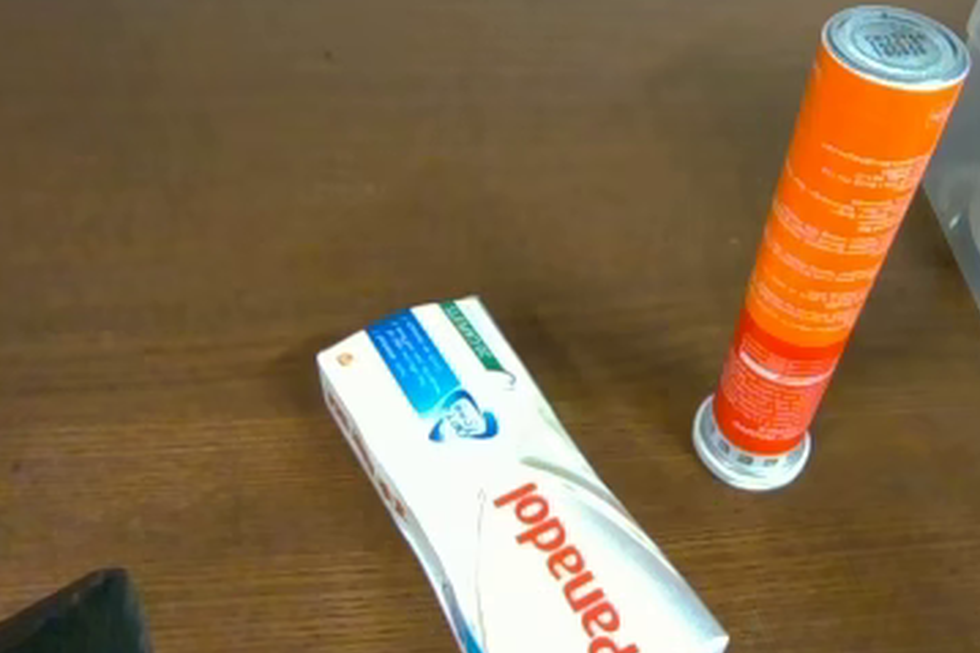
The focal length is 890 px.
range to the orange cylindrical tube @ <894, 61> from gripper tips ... 12 centimeters
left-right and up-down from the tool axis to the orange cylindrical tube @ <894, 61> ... right: 6 centimeters, up: 4 centimeters
